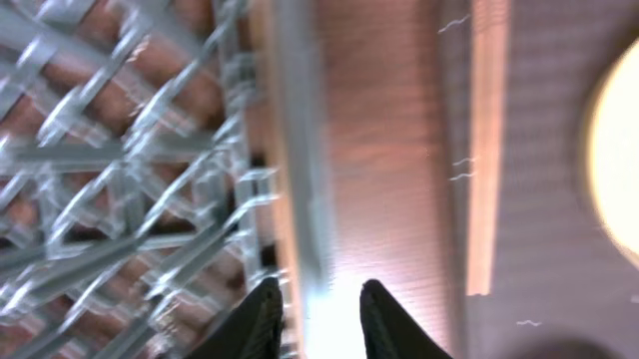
Prompt: Tell me how far it is between the point at (x=165, y=317) and the point at (x=434, y=246).
1) 4.1cm 2) 18.0cm 3) 37.7cm 4) 8.6cm
Response: 2)

Prompt: distance from camera to the point at (x=308, y=22)?
1) 20.0cm 2) 35.4cm 3) 11.3cm 4) 62.8cm
Response: 1)

Prompt: How far is the point at (x=292, y=165) from where the picture was taken?
1) 68.2cm 2) 36.8cm 3) 19.8cm 4) 10.7cm
Response: 3)

